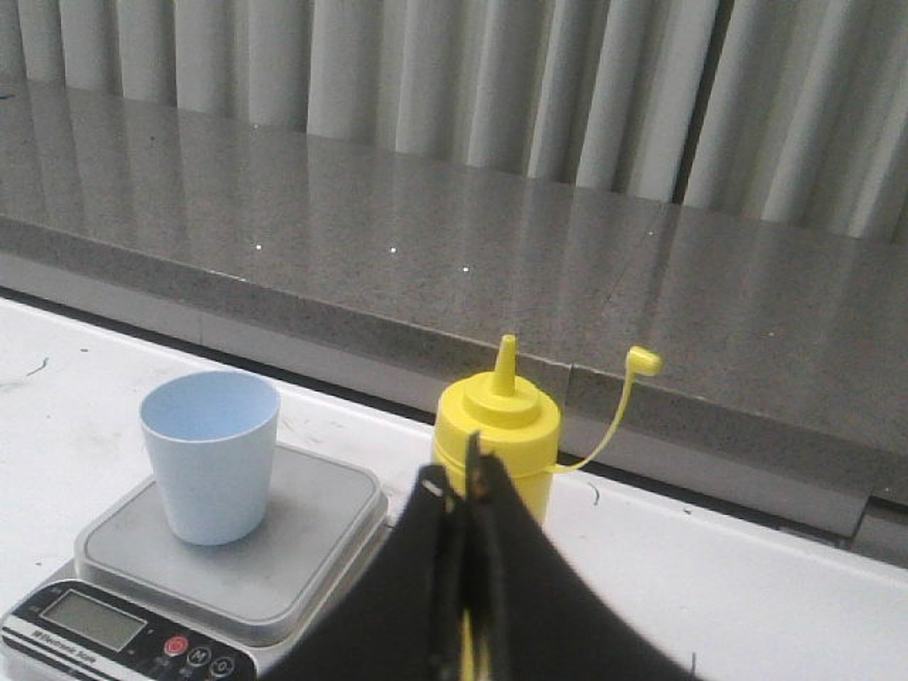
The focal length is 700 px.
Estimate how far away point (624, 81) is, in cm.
106.6
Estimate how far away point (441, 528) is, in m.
0.090
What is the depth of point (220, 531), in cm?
40.3
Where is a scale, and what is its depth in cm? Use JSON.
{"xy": [146, 603], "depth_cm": 39.1}
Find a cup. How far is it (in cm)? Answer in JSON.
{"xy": [209, 422], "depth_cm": 42.0}
